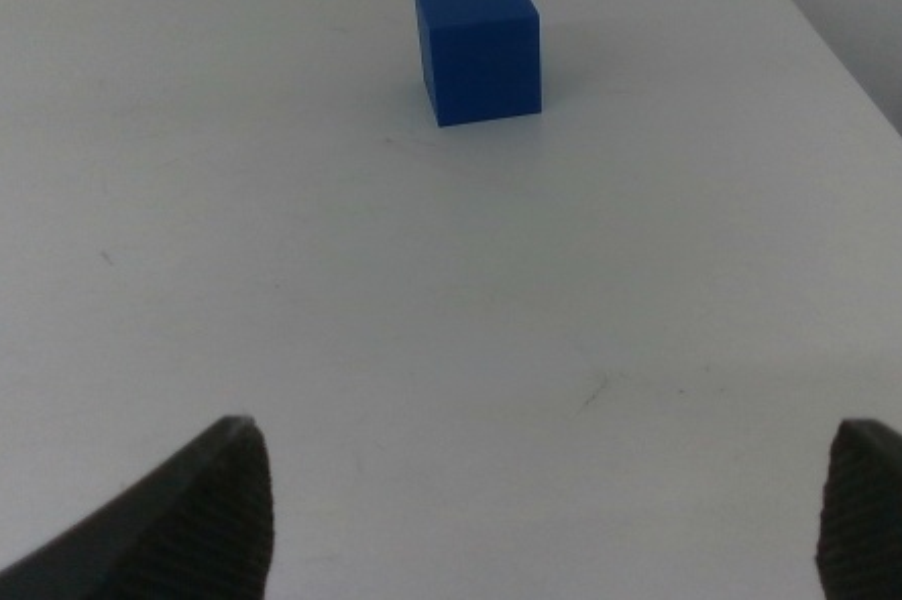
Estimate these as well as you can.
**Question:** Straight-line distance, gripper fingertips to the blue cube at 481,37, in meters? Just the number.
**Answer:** 0.327

